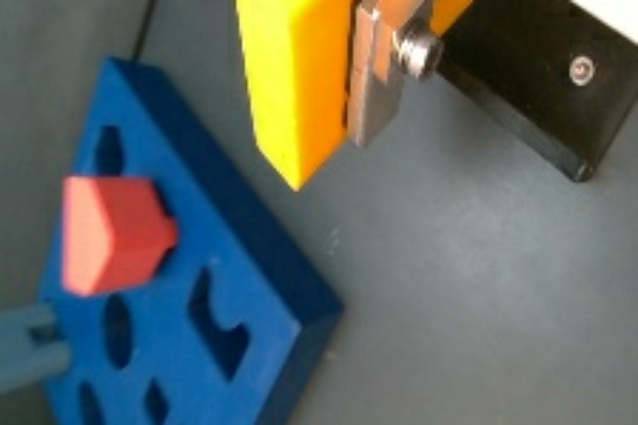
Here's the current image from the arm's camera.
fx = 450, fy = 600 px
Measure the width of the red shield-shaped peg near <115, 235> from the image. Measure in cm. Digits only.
7
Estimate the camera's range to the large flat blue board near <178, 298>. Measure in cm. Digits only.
29
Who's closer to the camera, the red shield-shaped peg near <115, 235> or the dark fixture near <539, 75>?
dark fixture
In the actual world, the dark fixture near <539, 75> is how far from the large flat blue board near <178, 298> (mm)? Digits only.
235
